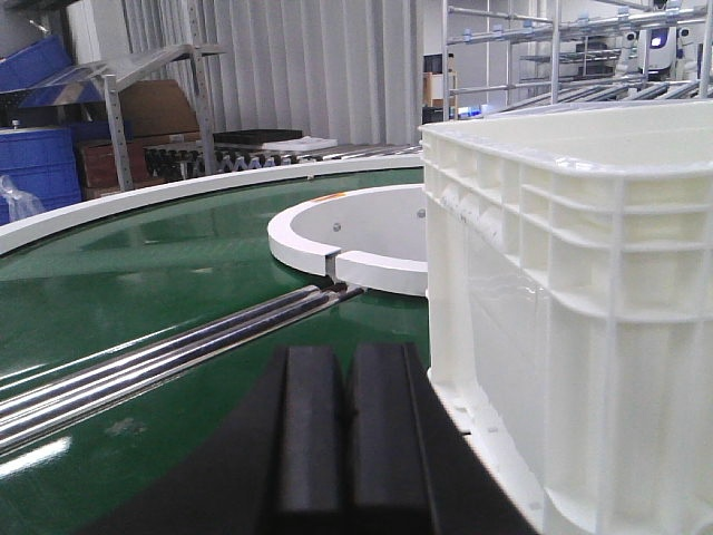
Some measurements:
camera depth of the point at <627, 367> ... 8 inches
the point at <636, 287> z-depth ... 8 inches
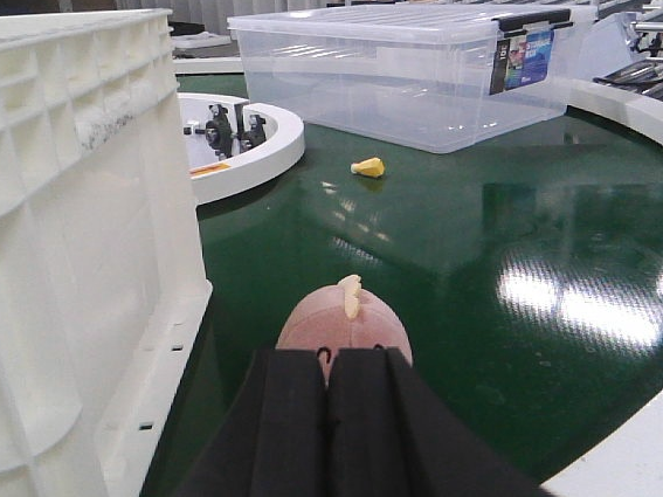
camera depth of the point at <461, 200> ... 26 inches
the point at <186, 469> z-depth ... 12 inches
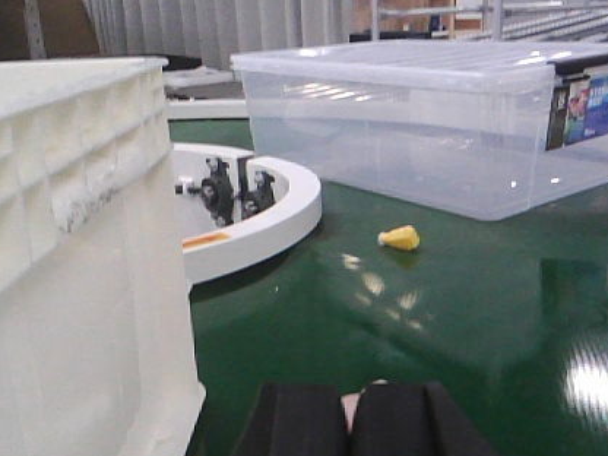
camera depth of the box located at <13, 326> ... 10 inches
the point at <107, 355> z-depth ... 14 inches
